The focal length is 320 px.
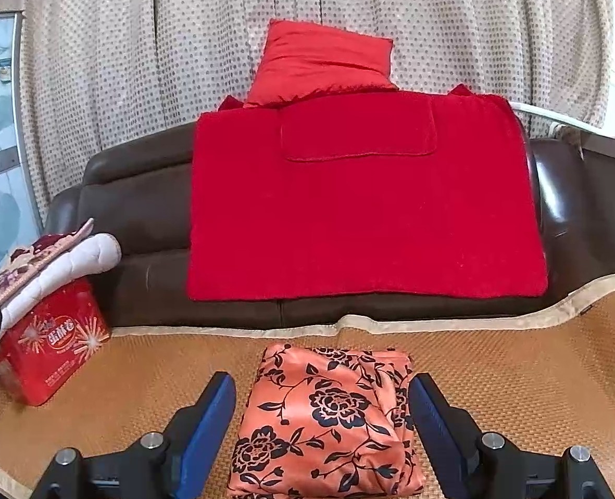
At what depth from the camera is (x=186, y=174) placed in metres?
0.783

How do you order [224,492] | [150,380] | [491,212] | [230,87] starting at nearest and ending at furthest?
[224,492]
[150,380]
[491,212]
[230,87]

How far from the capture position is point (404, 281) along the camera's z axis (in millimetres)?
647

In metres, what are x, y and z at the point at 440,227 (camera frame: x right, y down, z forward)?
(0.289, -0.053, 0.657)

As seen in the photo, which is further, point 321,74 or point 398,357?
point 321,74

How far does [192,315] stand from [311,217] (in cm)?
35.8

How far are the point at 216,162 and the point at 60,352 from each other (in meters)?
0.579

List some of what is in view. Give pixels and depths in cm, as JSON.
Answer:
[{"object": "red box", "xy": [50, 348], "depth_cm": 48.9}, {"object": "folded cloth", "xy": [326, 423], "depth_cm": 34.3}, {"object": "woven mat", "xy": [574, 382], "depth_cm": 36.9}]

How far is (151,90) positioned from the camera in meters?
0.895

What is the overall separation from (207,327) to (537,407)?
27.36 inches

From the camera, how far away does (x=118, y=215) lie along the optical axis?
2.622 feet

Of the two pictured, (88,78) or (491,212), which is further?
(88,78)

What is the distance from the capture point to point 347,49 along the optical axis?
0.831 metres

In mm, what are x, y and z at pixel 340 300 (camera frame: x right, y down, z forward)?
(71, 108, 670)

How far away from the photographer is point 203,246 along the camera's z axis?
28.20 inches

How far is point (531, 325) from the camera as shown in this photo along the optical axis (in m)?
0.533

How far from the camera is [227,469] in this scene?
13.54 inches

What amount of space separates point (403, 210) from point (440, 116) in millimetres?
280
